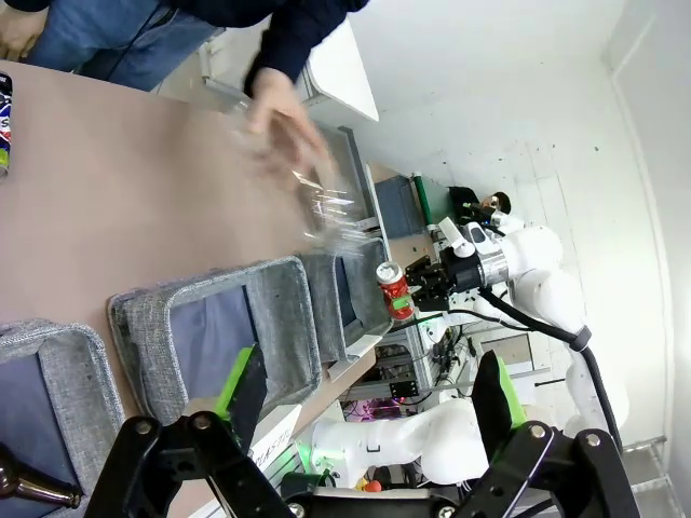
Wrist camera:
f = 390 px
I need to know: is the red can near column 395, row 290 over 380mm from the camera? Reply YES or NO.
YES

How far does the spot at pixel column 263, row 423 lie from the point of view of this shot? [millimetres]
520mm

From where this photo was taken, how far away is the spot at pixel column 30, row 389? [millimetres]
286mm

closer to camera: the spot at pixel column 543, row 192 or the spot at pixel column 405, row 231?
the spot at pixel column 405, row 231

